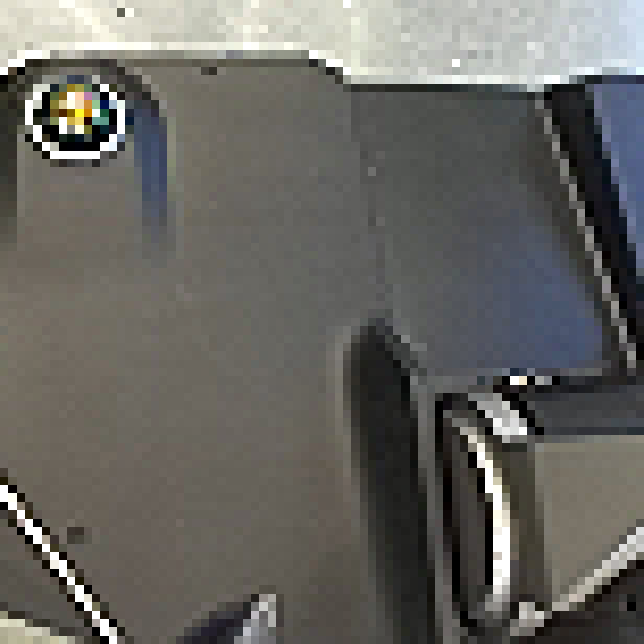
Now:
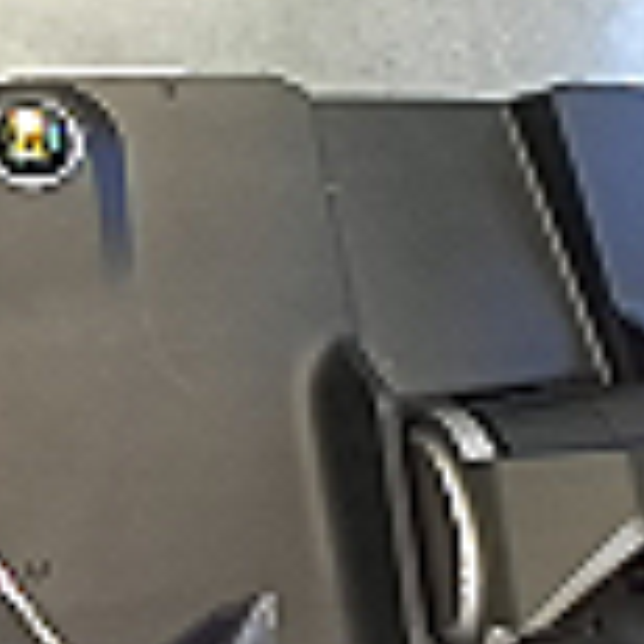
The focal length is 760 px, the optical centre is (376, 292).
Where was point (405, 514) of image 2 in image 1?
[438, 492]
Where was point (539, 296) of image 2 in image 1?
[573, 288]
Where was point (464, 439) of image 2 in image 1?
[497, 420]
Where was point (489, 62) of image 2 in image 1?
[523, 52]
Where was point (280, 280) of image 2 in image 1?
[316, 260]
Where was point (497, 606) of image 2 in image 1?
[529, 581]
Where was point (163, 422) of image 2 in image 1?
[200, 396]
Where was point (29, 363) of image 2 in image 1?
[71, 335]
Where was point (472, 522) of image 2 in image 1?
[506, 502]
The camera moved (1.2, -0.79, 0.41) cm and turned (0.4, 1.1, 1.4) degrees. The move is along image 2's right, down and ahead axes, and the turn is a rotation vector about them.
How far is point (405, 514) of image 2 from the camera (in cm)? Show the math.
In image 1: (438, 492)
Lens distortion: small
Corrected for the turn = (438, 492) rotated by (-0.4, -1.1, -1.4) degrees = (428, 496)
Disparity in x = 428 − 405 = 23 px
Pixels from centre = 428 − 376 = 52 px
Depth = (focal length × move right − pixels from centre × move ahead) ÷ disparity = (760 × 1.2 − 52 × 0.41) ÷ 23 = (912 − 21.32) ÷ 23 = 890.68 ÷ 23 = 38.7 cm
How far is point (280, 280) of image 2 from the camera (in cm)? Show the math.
In image 1: (316, 260)
Lens distortion: small
Corrected for the turn = (316, 260) rotated by (-0.4, -1.1, -1.4) degrees = (301, 267)
Disparity in x = 301 − 280 = 21 px
Pixels from centre = 301 − 376 = -75 px
Depth = (focal length × move right − pixels from centre × move ahead) ÷ disparity = (760 × 1.2 − (-75) × 0.41) ÷ 21 = (912 − (-30.75)) ÷ 21 = 942.75 ÷ 21 = 44.9 cm
